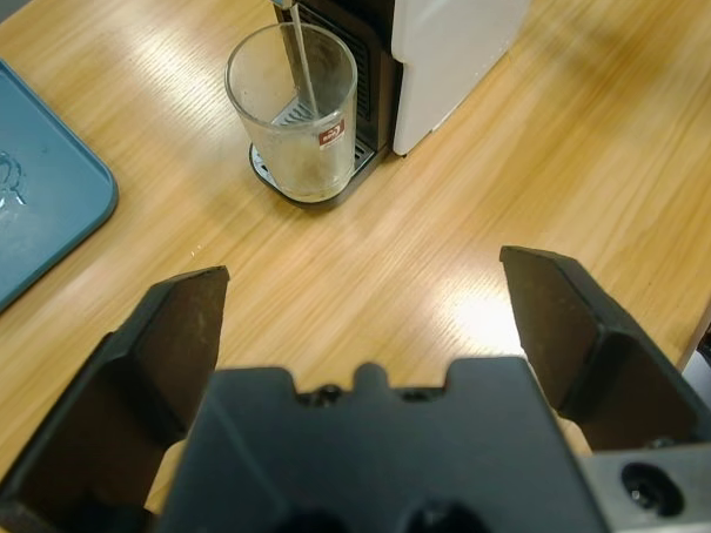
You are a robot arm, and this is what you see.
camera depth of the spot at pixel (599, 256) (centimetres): 28.2
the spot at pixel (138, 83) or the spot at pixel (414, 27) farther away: spot at pixel (138, 83)
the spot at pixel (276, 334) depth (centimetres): 26.4
